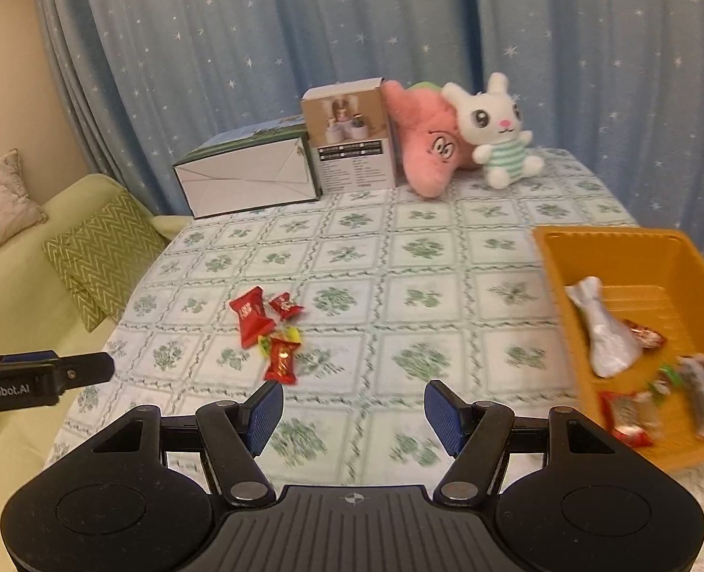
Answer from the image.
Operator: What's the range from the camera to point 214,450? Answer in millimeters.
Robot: 68 millimeters
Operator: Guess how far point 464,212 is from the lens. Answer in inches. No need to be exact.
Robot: 20 inches
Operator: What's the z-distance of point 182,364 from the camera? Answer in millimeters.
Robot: 381 millimeters
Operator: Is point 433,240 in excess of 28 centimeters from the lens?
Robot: Yep
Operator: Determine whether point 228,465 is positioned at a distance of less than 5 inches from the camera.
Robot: Yep
